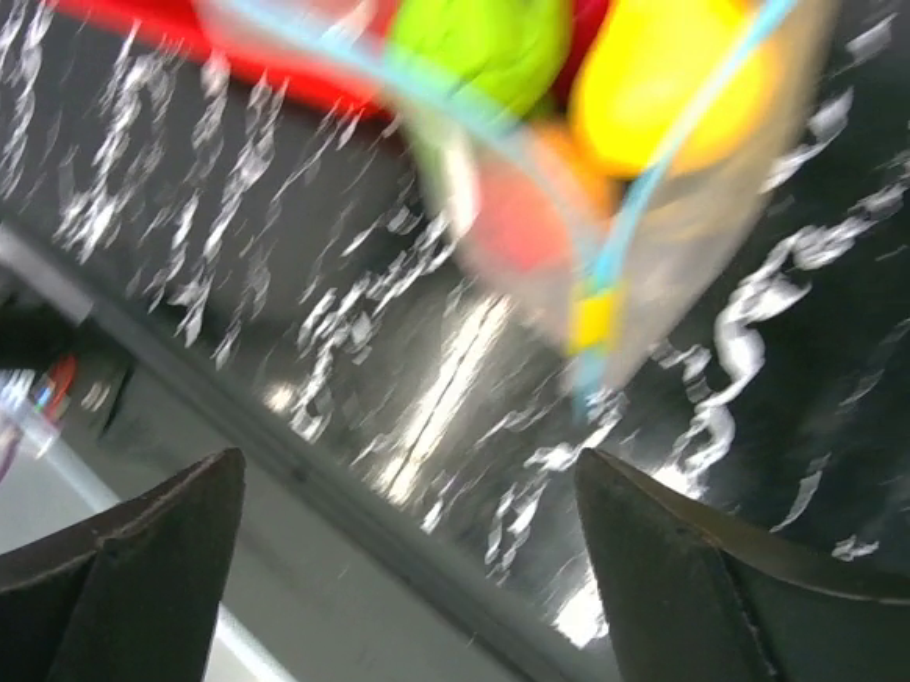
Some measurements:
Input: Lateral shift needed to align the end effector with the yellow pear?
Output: Right by 88 millimeters
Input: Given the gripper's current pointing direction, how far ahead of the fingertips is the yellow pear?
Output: ~148 millimeters
